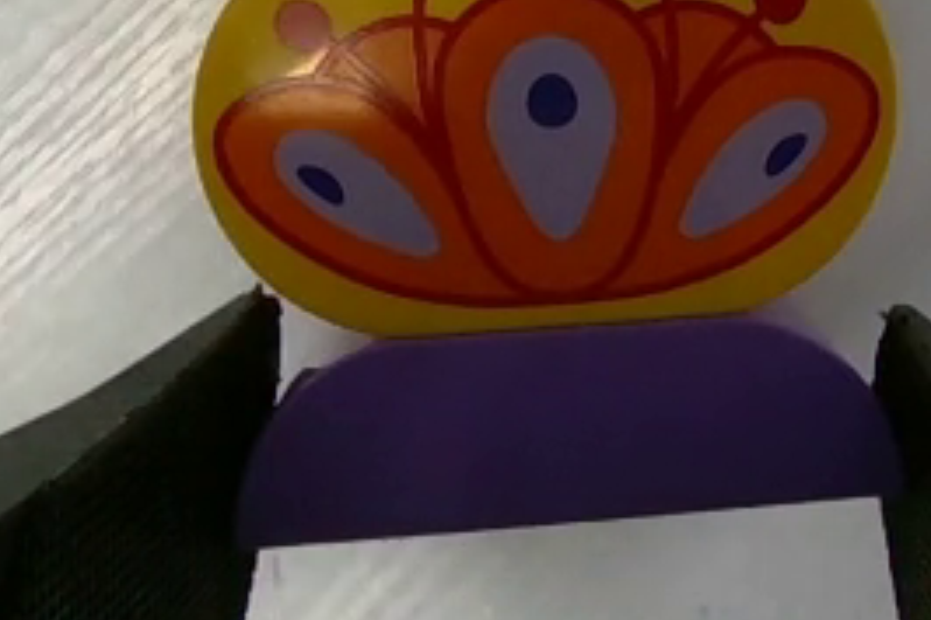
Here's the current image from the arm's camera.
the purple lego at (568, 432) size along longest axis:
0.057 m
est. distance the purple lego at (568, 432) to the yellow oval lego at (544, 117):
0.028 m
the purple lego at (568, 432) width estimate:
0.017 m
